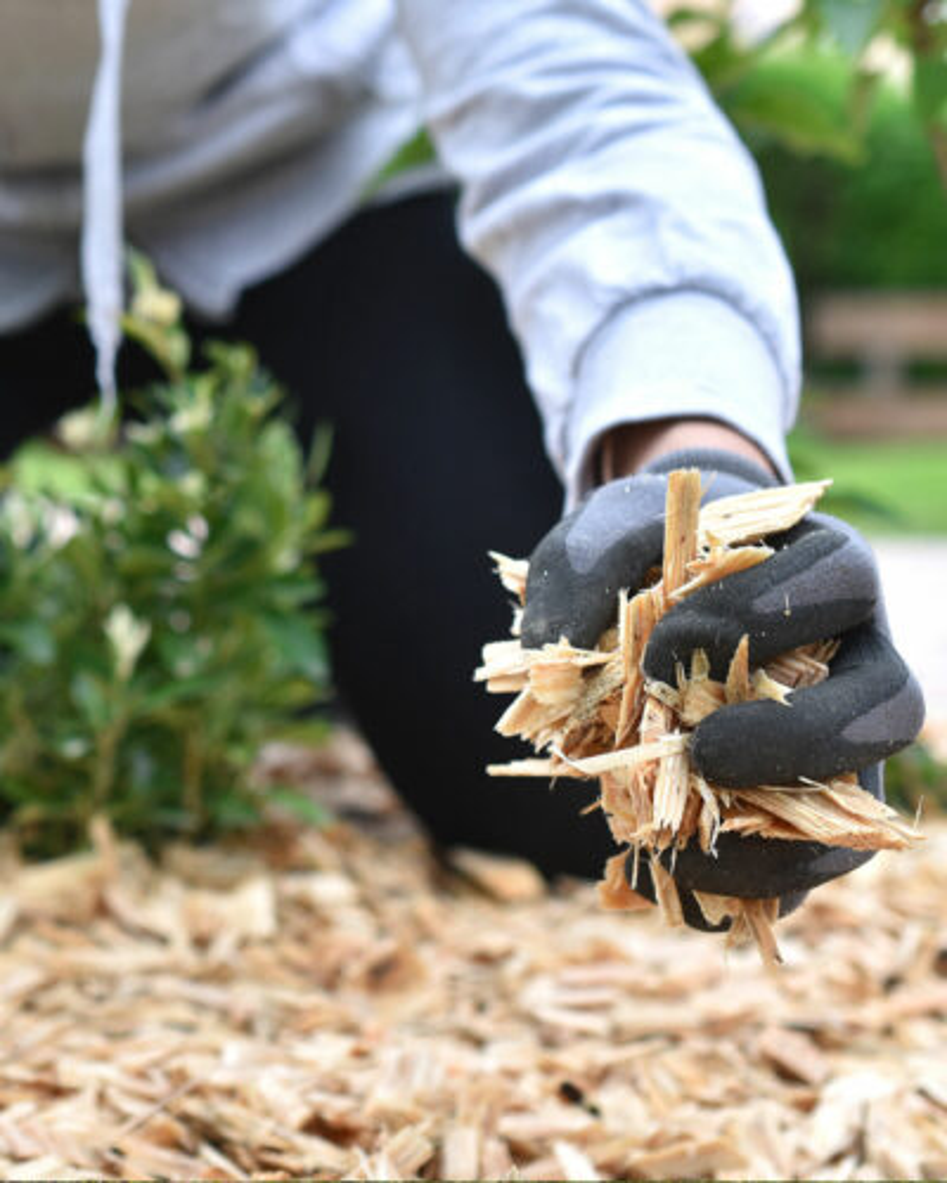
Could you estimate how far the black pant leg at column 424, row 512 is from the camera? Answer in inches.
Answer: about 37.2 inches
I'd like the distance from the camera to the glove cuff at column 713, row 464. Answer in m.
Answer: about 0.574 metres
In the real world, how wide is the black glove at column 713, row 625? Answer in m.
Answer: about 0.097 metres
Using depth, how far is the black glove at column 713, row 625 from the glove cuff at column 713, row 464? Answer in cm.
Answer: about 7.9 centimetres
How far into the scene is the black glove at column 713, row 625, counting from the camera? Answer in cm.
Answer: about 50.8 centimetres
